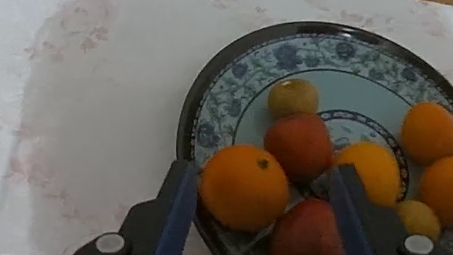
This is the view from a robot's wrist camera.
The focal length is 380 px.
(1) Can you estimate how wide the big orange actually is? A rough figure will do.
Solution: About 36 mm
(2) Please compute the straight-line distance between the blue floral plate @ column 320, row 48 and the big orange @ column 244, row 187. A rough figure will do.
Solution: About 117 mm
